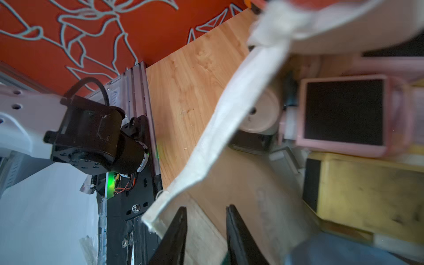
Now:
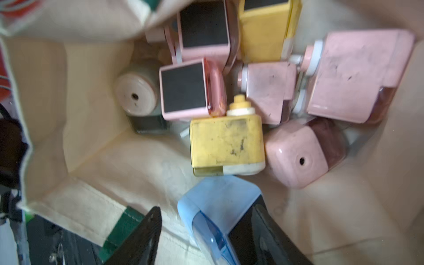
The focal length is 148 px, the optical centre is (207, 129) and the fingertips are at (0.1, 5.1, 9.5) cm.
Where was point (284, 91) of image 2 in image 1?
out of view
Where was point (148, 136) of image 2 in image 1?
[241, 153]
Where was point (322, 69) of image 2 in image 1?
out of view
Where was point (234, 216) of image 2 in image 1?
out of view
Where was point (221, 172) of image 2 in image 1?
[369, 241]
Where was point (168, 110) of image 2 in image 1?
[309, 136]
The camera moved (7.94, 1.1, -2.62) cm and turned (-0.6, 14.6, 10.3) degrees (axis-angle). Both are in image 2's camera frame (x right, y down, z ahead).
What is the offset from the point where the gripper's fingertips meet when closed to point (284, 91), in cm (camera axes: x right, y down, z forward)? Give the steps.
Match in image 1: out of view, so can't triangulate
Estimated depth ≈ 18.2 cm
Right of the camera ≈ 9.4 cm
Down from the camera ≈ -4.3 cm
Offset = (right, down, depth) - fingertips = (9.4, -4.3, 18.2) - (0.1, 5.1, 9.5) = (9.3, -9.4, 8.7) cm
Between the fingers? no
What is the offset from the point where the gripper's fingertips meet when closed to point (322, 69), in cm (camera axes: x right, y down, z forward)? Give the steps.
Match in image 1: out of view, so can't triangulate
Estimated depth ≈ 14.1 cm
Right of the camera ≈ 11.0 cm
Down from the camera ≈ -5.3 cm
Offset = (right, down, depth) - fingertips = (11.0, -5.3, 14.1) - (0.1, 5.1, 9.5) = (10.9, -10.4, 4.6) cm
Between the fingers? no
